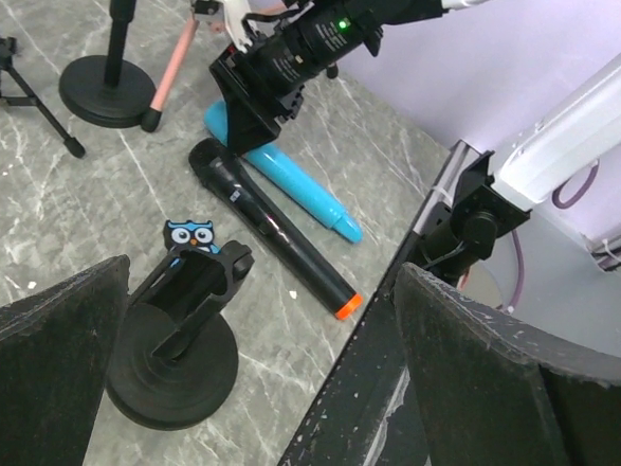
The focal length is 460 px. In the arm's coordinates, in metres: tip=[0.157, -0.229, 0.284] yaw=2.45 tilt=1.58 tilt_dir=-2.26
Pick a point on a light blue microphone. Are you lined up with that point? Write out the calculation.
Light blue microphone: at (266, 158)
Spot straight below the gripper: (136, 451)
Gap right in the image: about 0.080 m
Gap up in the image: about 0.311 m
Image right, in the arm's axes = (cos(yaw), sin(yaw)) = (cos(2.45), sin(2.45)) = (-0.770, 0.638)
Image up, in the arm's axes = (-sin(yaw), cos(yaw)) = (-0.638, -0.770)
Move = gap right * image right + gap up * image up = 0.080 * (-0.770, 0.638) + 0.311 * (-0.638, -0.770) = (-0.260, -0.188) m
Goal = tip + move = (0.157, -0.229) + (-0.260, -0.188) = (-0.103, -0.417) m
Length of the move = sqrt((-0.260)^2 + (-0.188)^2) = 0.321 m
Lined up (within 0.02 m)? 0.321 >= 0.02, so no
